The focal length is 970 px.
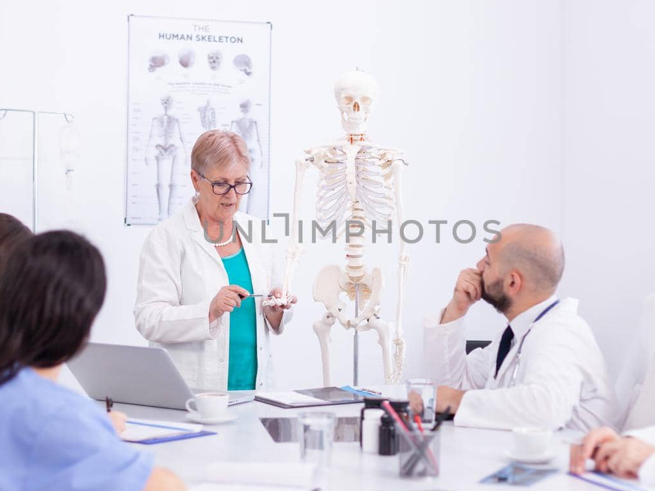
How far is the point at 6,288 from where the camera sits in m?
1.60

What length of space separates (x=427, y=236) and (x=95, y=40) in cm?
194

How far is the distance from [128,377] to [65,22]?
2.44 meters

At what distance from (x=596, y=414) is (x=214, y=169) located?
1467 millimetres

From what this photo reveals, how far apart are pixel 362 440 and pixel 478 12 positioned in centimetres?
355

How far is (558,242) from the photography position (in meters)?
2.54

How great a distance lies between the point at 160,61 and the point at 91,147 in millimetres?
525

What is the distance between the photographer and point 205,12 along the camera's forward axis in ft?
15.4

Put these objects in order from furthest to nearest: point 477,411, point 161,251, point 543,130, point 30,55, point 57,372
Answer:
point 543,130 → point 30,55 → point 161,251 → point 477,411 → point 57,372

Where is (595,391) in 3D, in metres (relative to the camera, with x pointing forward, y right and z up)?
(2.44, 0.68, -0.37)

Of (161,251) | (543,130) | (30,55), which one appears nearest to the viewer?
(161,251)

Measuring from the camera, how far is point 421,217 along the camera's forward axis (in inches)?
201

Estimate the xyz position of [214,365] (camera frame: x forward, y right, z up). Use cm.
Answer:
(320, -37, -39)

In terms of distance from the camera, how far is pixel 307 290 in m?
4.95

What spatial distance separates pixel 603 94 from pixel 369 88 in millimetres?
1891

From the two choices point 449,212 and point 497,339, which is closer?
point 497,339

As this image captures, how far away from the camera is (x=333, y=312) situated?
11.7 ft

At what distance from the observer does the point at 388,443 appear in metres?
2.05

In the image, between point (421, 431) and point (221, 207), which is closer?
point (421, 431)

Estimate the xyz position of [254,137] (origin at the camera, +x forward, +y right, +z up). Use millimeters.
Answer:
(4806, -359, 534)

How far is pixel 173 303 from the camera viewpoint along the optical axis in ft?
10.5

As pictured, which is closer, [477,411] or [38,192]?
[477,411]

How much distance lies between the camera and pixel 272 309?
3.21 m
